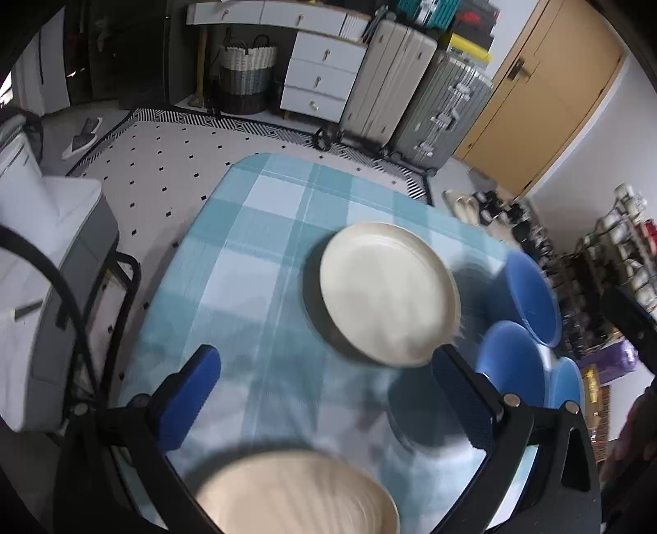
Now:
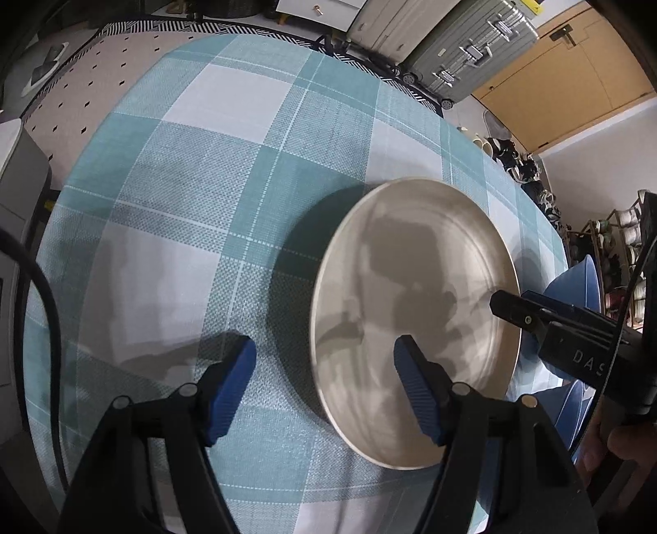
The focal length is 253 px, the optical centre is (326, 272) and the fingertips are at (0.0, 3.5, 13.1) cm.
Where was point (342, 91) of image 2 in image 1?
[332, 188]
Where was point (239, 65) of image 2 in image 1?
[276, 176]
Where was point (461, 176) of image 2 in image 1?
[408, 223]
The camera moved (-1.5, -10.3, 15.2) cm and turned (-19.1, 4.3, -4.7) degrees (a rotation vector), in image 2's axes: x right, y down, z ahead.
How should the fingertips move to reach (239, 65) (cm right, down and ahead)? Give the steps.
In image 1: (276, 176)
Lens distortion: too large to triangulate
Depth ≈ 14.5 cm
Right of the camera ≈ -7.1 cm
Down from the camera ≈ -16.9 cm
Offset = (right, down, depth) - fingertips = (-7.1, -16.9, 14.5) - (0.0, 3.5, 13.1) = (-7.1, -20.4, 1.4) cm
Between the fingers? no
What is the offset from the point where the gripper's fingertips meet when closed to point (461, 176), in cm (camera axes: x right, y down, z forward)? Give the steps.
In image 1: (408, 223)
Lens distortion: too large to triangulate
Depth ≈ 21.2 cm
Right of the camera ≈ 13.5 cm
Down from the camera ≈ -9.6 cm
Offset = (right, down, depth) - fingertips = (13.5, -9.6, 21.2) - (0.0, 3.5, 13.1) = (13.5, -13.1, 8.1) cm
Between the fingers? no
